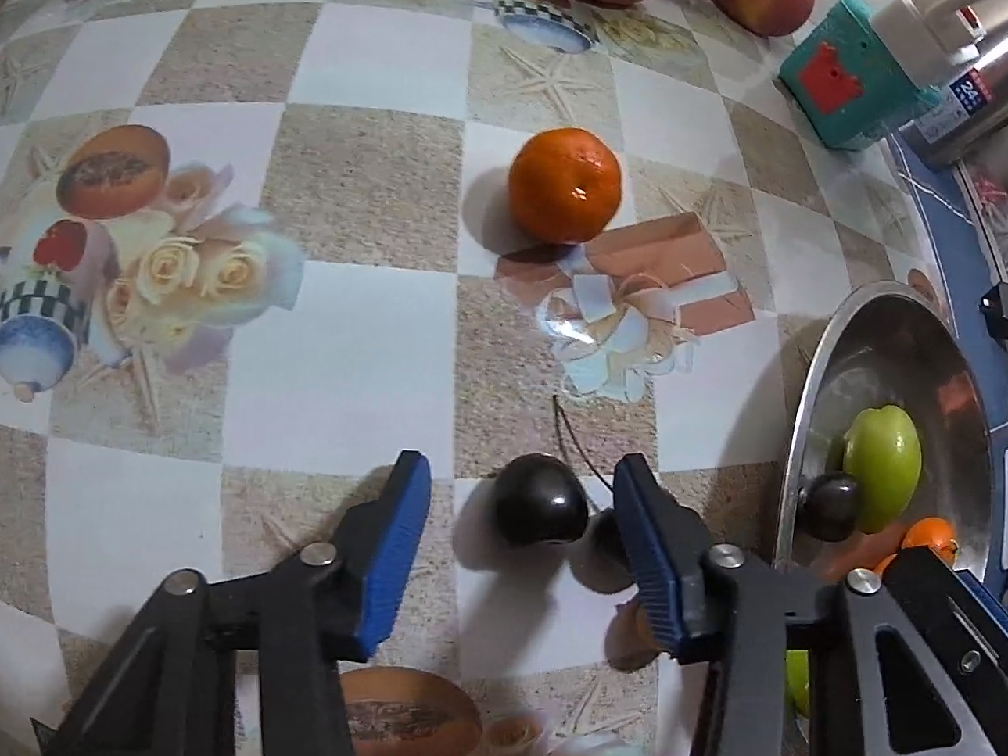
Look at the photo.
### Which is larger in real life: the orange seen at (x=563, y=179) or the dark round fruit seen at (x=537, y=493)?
orange

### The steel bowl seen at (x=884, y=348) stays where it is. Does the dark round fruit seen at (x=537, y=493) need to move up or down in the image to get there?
up

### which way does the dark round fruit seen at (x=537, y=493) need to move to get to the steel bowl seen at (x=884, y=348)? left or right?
right

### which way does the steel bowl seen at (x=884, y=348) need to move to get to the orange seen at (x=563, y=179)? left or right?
left

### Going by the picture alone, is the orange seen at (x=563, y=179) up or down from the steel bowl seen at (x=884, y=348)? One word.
up

